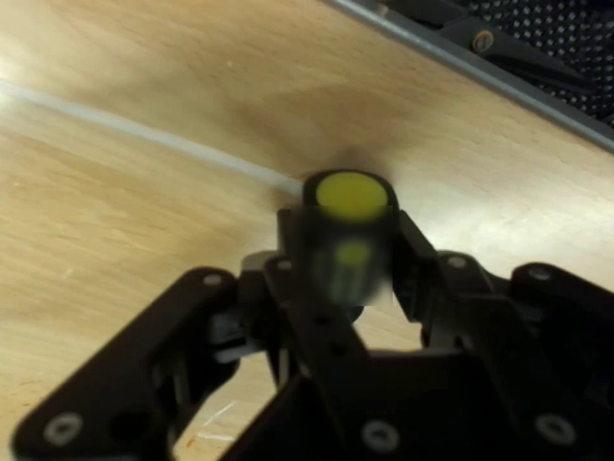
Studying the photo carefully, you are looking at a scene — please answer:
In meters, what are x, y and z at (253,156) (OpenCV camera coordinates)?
(-0.018, -0.025, 0.158)

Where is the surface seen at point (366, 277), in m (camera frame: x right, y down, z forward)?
(0.020, 0.016, 0.158)

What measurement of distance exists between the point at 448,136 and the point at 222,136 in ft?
0.246

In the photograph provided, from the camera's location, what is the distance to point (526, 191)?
171mm

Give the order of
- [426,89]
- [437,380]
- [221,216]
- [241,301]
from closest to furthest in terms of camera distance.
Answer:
[437,380], [241,301], [426,89], [221,216]

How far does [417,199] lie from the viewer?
171mm

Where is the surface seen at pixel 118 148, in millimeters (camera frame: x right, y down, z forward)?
(-63, -28, 152)

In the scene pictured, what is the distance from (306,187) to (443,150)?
48mm

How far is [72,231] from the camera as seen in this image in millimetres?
171

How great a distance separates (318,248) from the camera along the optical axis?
5.93 inches

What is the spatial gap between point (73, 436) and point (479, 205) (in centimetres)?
14.7

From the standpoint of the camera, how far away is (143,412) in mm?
82

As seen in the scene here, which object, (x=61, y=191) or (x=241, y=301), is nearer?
(x=241, y=301)

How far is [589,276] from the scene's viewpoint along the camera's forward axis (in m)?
0.197

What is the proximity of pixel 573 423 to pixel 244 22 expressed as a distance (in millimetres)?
121

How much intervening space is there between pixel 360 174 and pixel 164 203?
71 mm

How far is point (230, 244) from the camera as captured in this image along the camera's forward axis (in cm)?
17.9

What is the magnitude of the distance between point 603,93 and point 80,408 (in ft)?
0.981

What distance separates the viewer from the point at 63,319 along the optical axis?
0.648 ft

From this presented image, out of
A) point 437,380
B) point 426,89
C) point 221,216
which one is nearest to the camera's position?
point 437,380

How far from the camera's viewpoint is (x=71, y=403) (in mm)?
83

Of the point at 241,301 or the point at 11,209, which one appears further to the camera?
the point at 11,209

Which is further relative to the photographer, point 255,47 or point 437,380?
point 255,47
